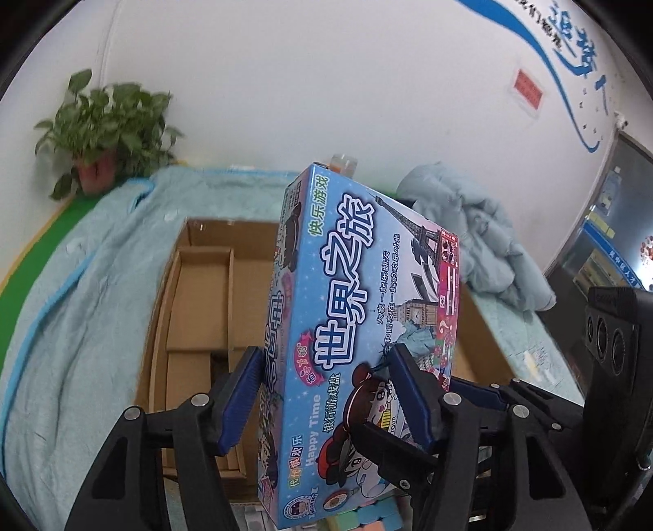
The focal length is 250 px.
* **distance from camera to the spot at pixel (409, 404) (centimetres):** 8.2
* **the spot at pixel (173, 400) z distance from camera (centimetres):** 19.7
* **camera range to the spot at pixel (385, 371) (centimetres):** 11.9
